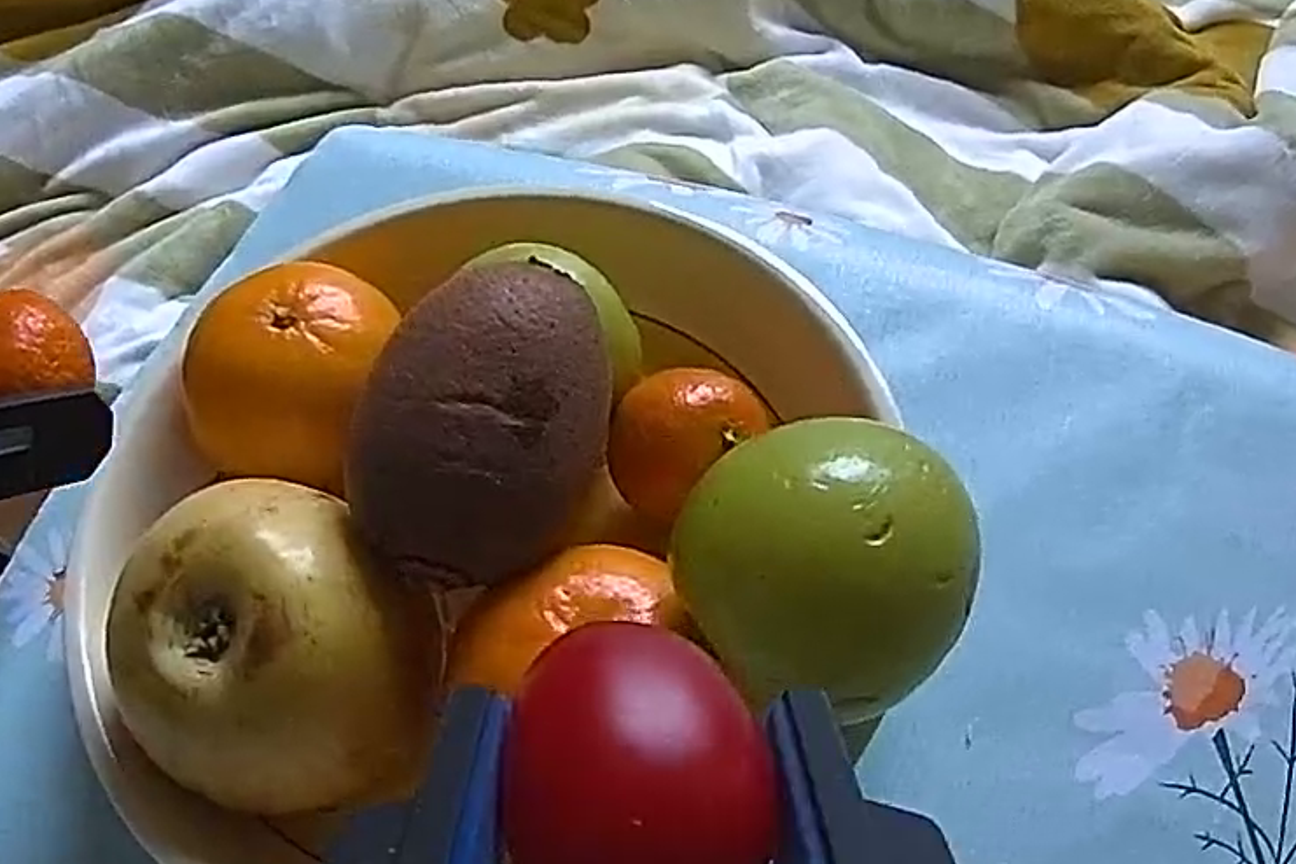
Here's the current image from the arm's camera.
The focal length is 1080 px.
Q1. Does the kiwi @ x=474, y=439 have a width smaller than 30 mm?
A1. No

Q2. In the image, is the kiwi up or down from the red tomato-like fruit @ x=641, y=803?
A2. Up

